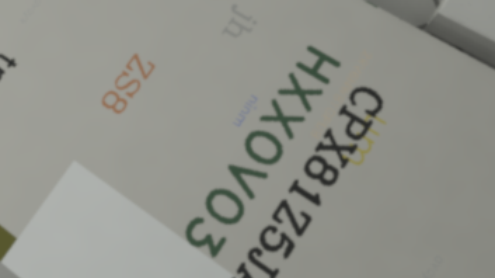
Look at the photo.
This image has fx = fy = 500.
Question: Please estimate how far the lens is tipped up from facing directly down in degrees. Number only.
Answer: 11

